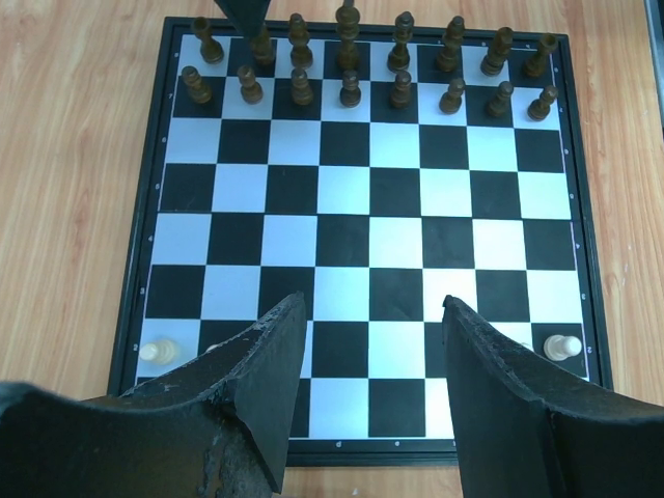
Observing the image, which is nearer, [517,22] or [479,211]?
[479,211]

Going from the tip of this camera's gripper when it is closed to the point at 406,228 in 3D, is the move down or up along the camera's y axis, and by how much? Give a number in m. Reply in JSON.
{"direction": "up", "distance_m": 0.033}

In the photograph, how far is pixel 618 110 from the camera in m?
0.34

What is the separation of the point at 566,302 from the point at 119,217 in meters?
0.32

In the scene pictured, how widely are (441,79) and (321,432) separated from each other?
263 mm

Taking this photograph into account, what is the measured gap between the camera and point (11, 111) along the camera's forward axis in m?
0.36

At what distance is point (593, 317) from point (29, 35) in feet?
1.57

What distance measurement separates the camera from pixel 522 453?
0.218 ft

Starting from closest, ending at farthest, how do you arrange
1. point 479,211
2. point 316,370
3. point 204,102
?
1. point 316,370
2. point 479,211
3. point 204,102

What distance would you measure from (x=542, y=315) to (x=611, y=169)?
14.2cm

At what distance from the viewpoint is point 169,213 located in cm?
31.4

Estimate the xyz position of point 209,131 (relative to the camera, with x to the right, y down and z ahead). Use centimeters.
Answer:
(-8.6, -8.4, 32.9)

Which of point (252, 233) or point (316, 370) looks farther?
point (252, 233)

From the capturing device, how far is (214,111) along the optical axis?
0.33 metres

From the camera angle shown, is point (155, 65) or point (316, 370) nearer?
point (316, 370)

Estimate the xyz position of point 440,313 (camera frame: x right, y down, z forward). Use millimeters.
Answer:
(71, 42, 287)

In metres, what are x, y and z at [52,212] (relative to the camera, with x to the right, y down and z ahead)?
(-0.198, -0.026, 0.340)

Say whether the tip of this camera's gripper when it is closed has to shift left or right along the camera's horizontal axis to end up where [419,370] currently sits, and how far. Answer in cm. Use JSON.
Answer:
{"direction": "right", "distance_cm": 4.1}

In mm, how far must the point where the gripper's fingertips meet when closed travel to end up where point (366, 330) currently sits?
142

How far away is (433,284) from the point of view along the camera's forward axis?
0.959ft

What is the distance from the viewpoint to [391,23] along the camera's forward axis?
14.72 inches

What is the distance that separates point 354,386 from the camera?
27.8 centimetres

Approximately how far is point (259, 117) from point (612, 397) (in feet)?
1.00

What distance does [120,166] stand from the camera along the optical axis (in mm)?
347

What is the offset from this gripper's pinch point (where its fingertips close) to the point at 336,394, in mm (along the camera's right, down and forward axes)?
(-11, 71, 129)

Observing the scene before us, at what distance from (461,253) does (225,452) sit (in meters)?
0.25

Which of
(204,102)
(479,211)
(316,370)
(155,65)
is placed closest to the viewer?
(316,370)
